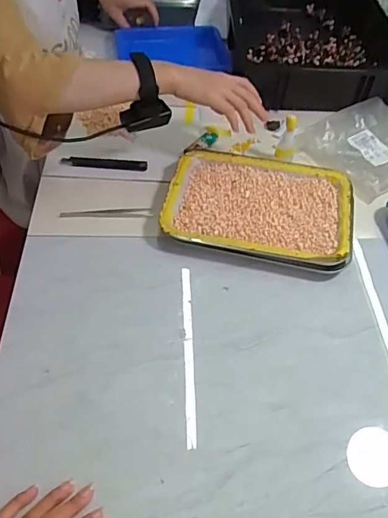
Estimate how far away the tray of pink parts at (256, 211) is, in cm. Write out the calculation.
Endpoints: (166, 190), (353, 227)
Real span: about 27.0 cm
Span in the image = sqrt((353 - 166)^2 + (227 - 190)^2) = 191 px
Focal length: about 470 px
Depth = focal length * real span / span in the image = 470 * 27.0 / 191 = 66.4 cm
